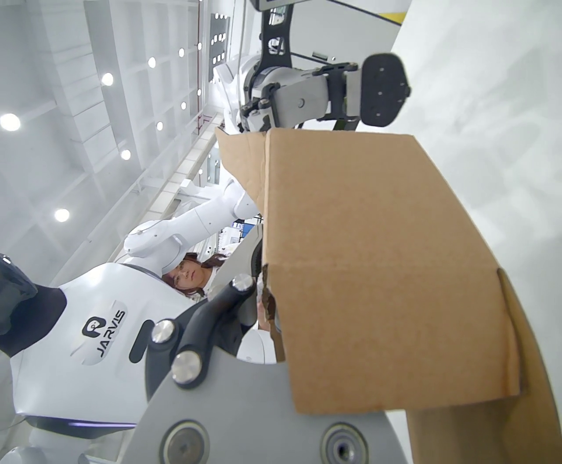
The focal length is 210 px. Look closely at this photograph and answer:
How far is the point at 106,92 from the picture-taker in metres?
4.14

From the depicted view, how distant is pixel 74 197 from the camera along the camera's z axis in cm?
394.8

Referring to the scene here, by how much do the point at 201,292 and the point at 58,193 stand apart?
15.367ft

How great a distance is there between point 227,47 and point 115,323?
7.53m

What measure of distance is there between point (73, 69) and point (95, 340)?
538.4cm

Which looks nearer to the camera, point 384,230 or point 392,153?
point 384,230

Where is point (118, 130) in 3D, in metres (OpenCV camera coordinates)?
(-3.529, -1.986, 4.521)

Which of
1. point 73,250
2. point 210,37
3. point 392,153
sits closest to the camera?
point 392,153

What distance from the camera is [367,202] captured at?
80mm

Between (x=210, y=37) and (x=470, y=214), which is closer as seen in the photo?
(x=470, y=214)

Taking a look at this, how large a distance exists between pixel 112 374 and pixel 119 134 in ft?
19.09

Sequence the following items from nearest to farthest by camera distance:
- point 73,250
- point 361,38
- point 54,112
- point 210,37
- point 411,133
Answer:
point 411,133 → point 361,38 → point 54,112 → point 73,250 → point 210,37

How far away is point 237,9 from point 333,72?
7.46m

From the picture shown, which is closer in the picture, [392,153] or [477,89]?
[392,153]

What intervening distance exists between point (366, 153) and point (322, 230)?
0.06 m

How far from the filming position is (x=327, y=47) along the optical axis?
4.011ft

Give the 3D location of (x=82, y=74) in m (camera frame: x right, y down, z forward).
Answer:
(-3.596, -2.675, 3.550)

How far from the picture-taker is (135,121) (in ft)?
15.20

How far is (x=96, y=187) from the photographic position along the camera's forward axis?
165.71 inches

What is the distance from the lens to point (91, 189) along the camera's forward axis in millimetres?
4246

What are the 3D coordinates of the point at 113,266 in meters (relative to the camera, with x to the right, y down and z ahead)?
(-0.343, 0.098, 0.425)

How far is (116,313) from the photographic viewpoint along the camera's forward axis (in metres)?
0.33

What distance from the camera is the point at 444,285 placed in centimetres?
6.1
